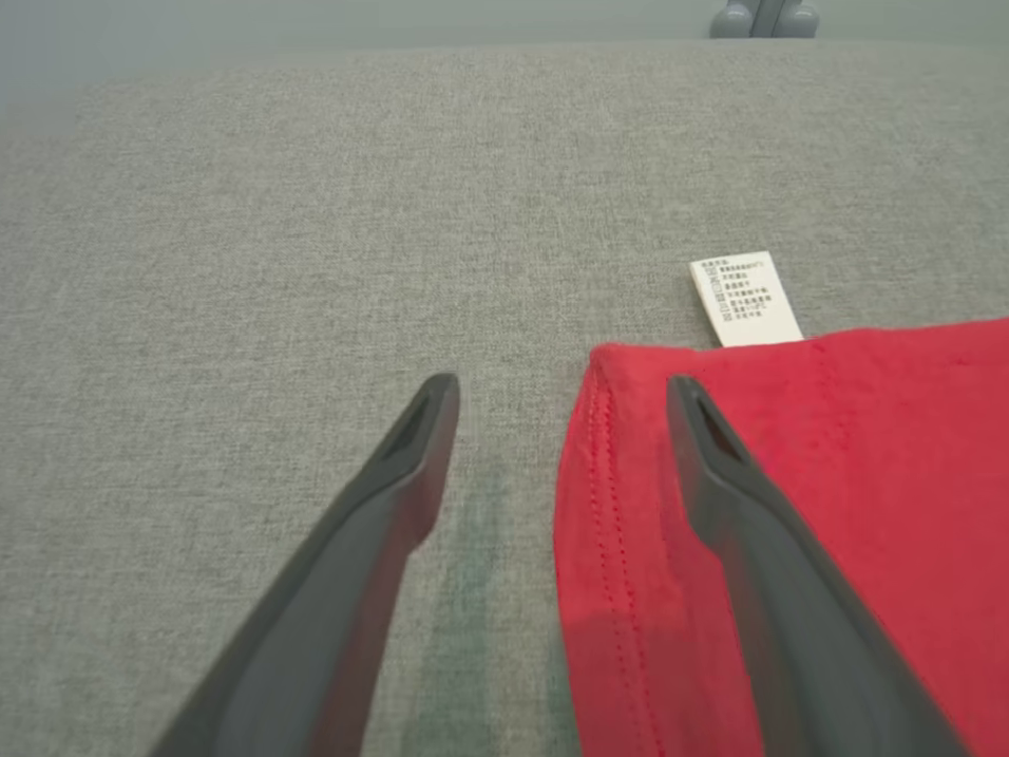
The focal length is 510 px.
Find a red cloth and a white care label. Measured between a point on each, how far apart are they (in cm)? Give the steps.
Red cloth: at (991, 452), depth ≈ 13.3 cm
White care label: at (738, 281), depth ≈ 15.6 cm
Gap in the image plane ≈ 7.8 cm
Depth gap = 15.6 - 13.3 = 2.3 cm
Distance = sqrt(gap in the image plane^2 + depth gap^2) = sqrt(7.8^2 + 2.3^2) = 8.1 cm
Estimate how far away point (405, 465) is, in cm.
7.9
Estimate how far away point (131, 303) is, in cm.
16.8
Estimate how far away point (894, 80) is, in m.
0.221
